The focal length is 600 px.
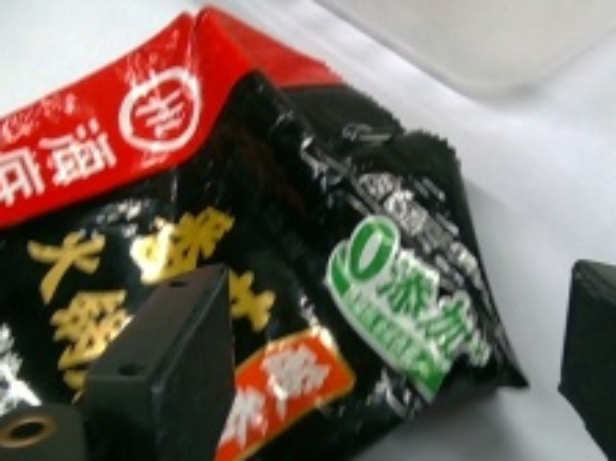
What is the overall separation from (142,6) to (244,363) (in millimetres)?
195

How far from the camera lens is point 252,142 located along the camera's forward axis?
5.78 inches

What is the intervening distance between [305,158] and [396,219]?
0.084ft

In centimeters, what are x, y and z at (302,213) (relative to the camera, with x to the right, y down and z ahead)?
(-0.1, -0.3, 13.1)

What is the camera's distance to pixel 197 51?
17.4 cm

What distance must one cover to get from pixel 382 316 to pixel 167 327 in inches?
2.00

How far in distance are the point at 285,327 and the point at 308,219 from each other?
2.4 centimetres

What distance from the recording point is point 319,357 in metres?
0.116

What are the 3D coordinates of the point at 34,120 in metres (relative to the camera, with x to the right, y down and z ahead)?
(-0.077, -0.031, 0.176)

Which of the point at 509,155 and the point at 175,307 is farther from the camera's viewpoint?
the point at 509,155

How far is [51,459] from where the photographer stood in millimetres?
59

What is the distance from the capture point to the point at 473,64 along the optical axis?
0.170 meters

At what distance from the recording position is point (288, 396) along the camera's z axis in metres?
0.114

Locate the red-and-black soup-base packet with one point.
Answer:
(111, 291)

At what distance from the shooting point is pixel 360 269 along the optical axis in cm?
12.0

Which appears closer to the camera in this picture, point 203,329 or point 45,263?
point 203,329

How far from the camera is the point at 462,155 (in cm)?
17.0

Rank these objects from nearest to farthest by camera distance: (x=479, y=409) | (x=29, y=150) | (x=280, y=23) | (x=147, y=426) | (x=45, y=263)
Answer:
1. (x=147, y=426)
2. (x=479, y=409)
3. (x=45, y=263)
4. (x=29, y=150)
5. (x=280, y=23)
